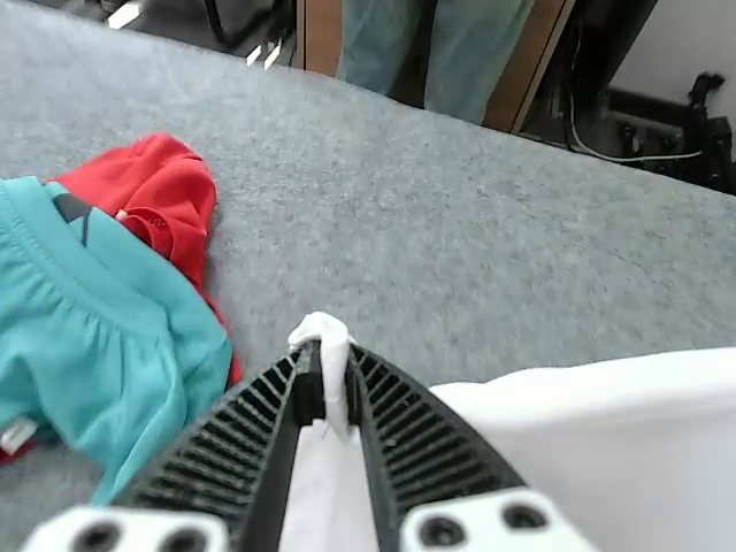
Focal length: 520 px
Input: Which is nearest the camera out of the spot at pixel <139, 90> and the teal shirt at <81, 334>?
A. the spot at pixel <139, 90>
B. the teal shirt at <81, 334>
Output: B
